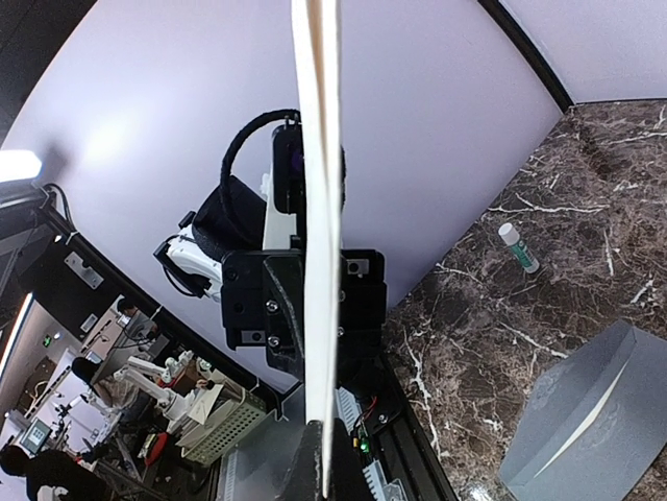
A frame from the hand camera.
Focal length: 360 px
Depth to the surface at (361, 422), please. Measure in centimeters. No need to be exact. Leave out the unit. 54
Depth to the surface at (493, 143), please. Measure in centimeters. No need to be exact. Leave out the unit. 71
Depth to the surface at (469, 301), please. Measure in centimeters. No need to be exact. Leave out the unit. 55
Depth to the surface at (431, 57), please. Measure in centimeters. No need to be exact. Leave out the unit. 65
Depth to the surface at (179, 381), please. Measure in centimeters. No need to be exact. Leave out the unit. 118
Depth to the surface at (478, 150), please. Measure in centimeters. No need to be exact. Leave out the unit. 71
